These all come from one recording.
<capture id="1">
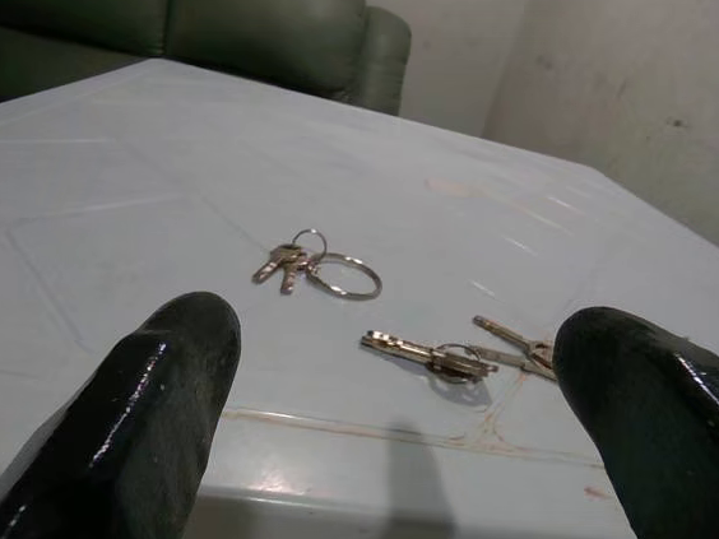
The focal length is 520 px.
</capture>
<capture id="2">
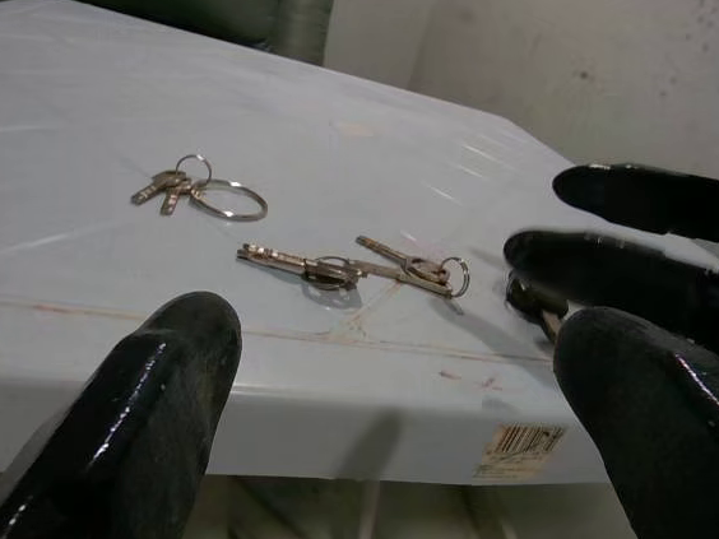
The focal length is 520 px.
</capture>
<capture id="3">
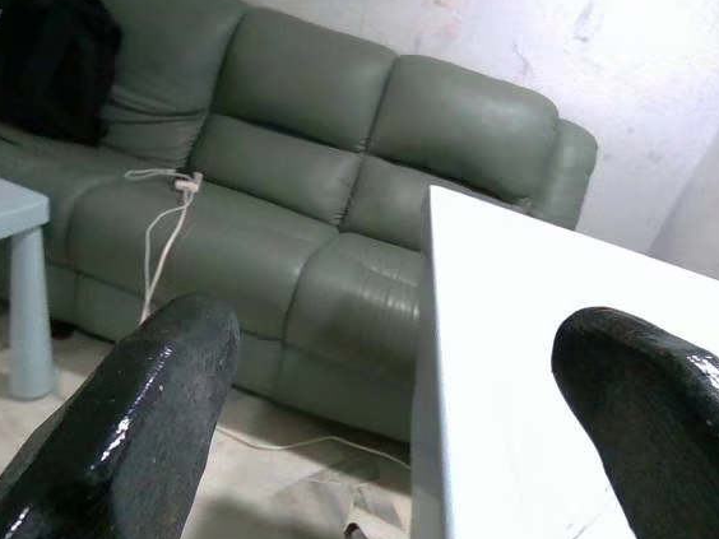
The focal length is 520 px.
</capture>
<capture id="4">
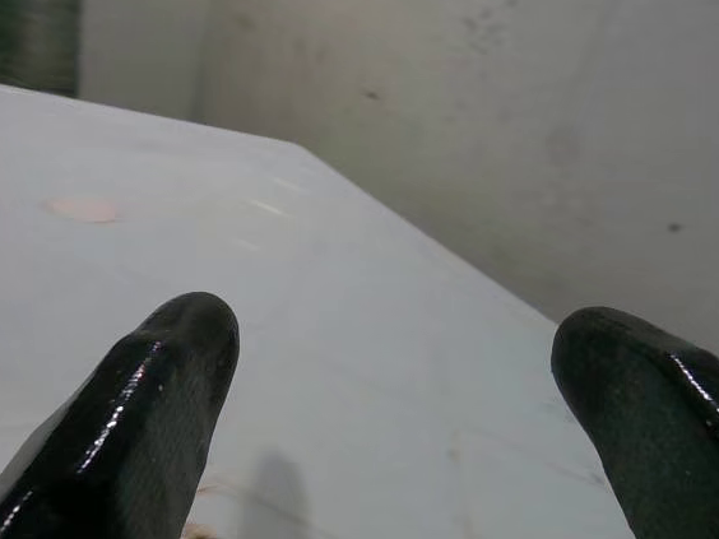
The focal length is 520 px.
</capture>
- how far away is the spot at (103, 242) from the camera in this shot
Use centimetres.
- 36.5 centimetres
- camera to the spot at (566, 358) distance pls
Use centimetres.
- 9.8 centimetres
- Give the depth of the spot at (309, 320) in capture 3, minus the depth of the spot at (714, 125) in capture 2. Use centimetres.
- 28.9 centimetres
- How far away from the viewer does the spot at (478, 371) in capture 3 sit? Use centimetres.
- 28.6 centimetres
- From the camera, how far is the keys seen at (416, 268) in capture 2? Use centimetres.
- 27.3 centimetres
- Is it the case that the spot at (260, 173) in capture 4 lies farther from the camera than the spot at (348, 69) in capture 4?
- no
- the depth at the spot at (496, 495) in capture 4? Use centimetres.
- 24.5 centimetres
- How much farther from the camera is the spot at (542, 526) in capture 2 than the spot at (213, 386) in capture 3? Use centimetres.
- 77.8 centimetres
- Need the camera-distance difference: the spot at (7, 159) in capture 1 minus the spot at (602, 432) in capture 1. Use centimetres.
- 21.6 centimetres
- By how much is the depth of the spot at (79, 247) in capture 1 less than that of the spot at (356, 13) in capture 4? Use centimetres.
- 71.7 centimetres
